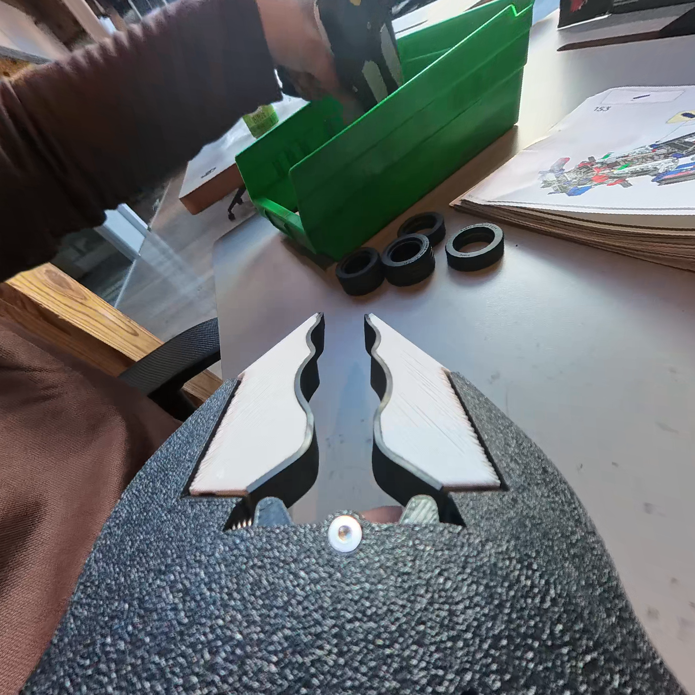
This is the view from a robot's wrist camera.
Between point (536,414) and the bin at (395,168), the one closer to the camera is point (536,414).
From the lens, the brown sleeve at (131,104) is about 28.3 centimetres away.
Point (26,19) appears at a camera distance of 450.2 centimetres.
The camera is separated from the grey table at (526,376) by 16.5 centimetres.
Looking at point (655,505) and the open instruction booklet at (601,168), the camera sits closer to point (655,505).
